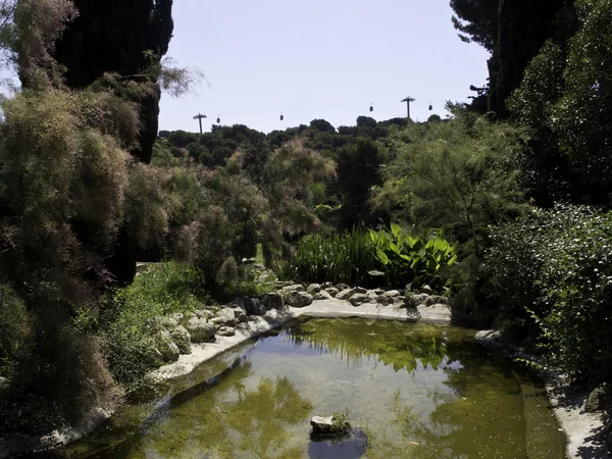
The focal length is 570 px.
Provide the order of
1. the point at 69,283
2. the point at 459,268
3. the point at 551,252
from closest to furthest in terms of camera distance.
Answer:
the point at 69,283 → the point at 551,252 → the point at 459,268

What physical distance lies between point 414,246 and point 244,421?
7.21 meters

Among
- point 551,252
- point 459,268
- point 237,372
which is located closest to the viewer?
point 551,252

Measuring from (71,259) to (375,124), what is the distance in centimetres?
4799

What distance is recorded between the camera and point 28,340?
15.1 feet

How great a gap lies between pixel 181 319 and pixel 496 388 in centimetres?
429

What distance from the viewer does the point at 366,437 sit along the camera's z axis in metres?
5.32

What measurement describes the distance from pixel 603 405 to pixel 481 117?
21.5 ft

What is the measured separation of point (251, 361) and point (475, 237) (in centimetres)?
415

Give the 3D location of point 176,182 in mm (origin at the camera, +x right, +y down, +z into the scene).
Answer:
(-2116, -778, 9328)

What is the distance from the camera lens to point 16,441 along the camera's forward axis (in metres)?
4.75

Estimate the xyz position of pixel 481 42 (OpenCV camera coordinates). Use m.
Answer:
(6.81, -7.24, 22.02)

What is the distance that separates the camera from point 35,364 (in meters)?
4.70

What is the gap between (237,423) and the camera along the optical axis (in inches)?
224

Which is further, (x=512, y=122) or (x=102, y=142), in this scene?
(x=512, y=122)

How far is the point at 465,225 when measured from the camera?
32.5ft

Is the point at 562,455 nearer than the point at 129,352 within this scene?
Yes

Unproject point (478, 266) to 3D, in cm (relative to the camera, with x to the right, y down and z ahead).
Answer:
(261, 56, 860)

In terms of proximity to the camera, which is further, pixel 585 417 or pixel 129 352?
pixel 129 352

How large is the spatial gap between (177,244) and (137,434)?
13.7ft

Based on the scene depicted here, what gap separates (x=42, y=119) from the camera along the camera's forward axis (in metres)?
4.37

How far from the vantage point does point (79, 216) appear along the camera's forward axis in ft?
18.3

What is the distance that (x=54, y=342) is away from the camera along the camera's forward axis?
476cm
